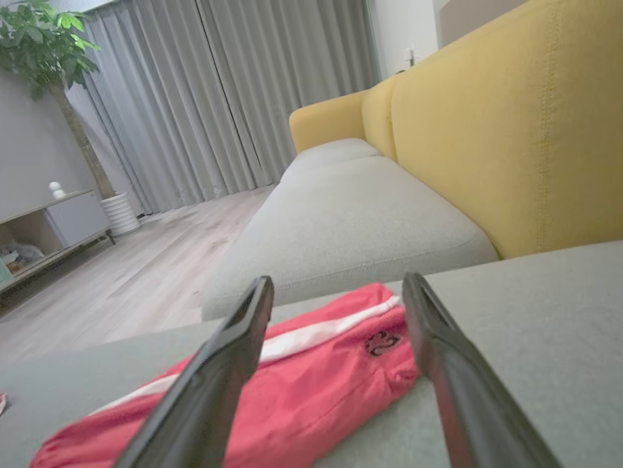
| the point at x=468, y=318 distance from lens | 0.282 metres. |
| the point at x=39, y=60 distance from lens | 2.661 metres. |
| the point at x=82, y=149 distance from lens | 3.043 metres. |
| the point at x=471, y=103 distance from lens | 0.590 metres. |
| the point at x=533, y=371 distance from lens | 0.210 metres. |
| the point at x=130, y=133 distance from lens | 3.642 metres. |
